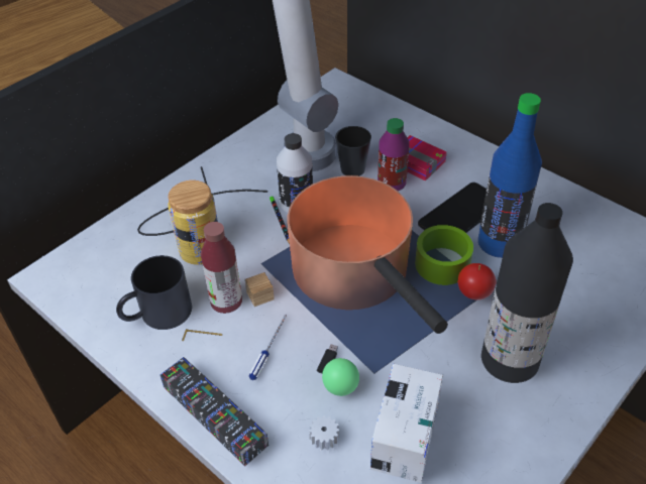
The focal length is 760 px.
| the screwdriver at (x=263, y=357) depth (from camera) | 115 cm |
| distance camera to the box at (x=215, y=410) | 106 cm |
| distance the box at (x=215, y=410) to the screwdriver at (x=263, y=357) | 12 cm |
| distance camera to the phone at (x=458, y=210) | 137 cm |
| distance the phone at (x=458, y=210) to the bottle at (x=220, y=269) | 47 cm |
